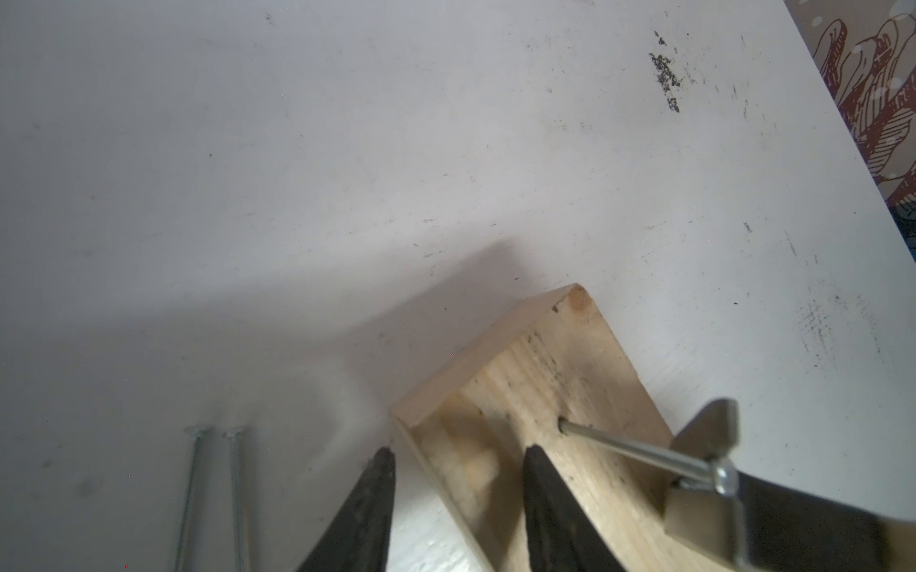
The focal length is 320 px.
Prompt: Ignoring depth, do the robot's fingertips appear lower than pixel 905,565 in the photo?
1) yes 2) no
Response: 2

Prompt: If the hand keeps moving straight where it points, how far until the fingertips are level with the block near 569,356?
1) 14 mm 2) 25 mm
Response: 2

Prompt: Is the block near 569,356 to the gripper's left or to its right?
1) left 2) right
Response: 2

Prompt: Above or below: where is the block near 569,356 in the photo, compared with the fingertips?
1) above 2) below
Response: 1

